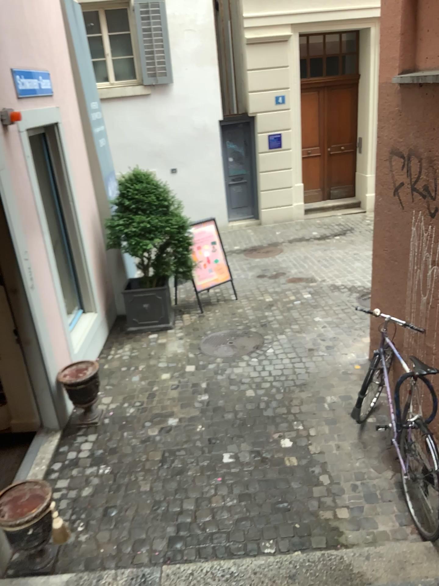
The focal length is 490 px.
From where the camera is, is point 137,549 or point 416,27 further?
point 416,27

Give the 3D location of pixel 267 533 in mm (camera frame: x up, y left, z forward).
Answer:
(-1506, -299, 2998)

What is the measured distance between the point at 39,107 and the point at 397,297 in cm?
338

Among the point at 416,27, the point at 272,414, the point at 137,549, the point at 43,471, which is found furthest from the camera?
the point at 272,414

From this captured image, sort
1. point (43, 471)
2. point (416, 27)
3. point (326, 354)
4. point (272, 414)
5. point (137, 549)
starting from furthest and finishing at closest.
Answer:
point (326, 354), point (272, 414), point (43, 471), point (416, 27), point (137, 549)

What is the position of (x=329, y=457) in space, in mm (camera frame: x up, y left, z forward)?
(-1239, -802, 3555)

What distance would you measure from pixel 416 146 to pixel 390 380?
1621 mm

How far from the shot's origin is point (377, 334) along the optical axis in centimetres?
411

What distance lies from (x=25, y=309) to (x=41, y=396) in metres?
0.77

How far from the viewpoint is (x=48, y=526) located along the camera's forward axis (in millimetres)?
2859

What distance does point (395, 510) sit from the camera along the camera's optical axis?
3049 millimetres

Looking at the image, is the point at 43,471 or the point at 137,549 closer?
the point at 137,549

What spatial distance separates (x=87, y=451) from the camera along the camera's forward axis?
388cm

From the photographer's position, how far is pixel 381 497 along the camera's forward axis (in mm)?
3172

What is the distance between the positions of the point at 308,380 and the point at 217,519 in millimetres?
1716

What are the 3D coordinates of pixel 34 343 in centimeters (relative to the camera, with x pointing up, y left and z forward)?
(-45, 145, 386)

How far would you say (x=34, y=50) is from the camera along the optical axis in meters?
4.25

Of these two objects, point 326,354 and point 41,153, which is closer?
point 41,153

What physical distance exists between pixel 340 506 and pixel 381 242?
1.89m

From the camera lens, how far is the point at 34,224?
3.84 metres

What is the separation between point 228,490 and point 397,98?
115 inches

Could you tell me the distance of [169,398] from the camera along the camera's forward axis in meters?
4.45

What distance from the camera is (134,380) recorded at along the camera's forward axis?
15.8 feet
